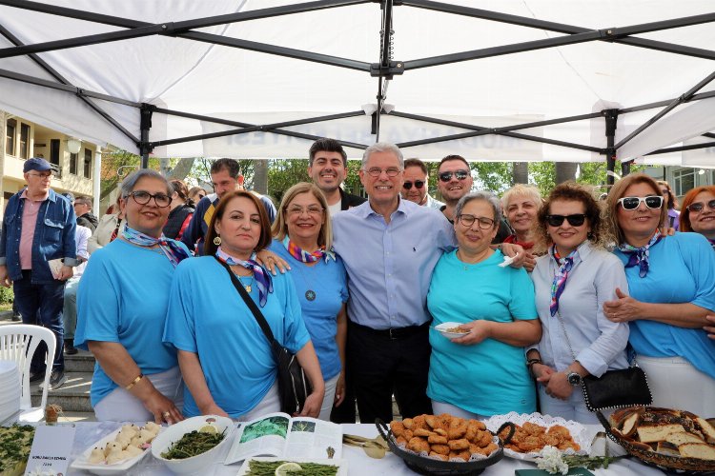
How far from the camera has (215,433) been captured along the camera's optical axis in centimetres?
180

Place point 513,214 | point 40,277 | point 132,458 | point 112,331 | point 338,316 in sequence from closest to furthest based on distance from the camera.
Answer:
point 132,458, point 112,331, point 338,316, point 513,214, point 40,277

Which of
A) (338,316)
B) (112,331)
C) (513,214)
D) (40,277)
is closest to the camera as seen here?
(112,331)

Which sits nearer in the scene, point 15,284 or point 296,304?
point 296,304

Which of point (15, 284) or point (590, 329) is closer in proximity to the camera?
point (590, 329)

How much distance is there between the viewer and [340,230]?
3082 mm

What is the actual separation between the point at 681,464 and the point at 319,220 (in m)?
2.01

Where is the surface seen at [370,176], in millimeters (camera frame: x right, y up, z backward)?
(84, 401, -3051)

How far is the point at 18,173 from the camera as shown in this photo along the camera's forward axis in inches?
888

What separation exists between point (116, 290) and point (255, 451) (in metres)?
1.05

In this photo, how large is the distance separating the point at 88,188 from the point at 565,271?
106ft

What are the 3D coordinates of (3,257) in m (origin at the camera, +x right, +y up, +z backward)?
(-3.84, -0.21, -5.07)

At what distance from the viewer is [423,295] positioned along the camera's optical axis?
115 inches

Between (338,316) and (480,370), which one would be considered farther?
(338,316)

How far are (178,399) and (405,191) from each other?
273cm

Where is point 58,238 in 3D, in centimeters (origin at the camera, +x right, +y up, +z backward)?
(-328, -1, -513)

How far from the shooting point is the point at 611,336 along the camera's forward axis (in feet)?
7.61

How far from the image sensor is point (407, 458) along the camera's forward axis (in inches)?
64.5

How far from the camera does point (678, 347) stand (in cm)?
233

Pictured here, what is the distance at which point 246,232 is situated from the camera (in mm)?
2344

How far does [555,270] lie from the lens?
258 cm

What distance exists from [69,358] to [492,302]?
5250mm

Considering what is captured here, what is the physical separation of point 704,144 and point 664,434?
479 cm
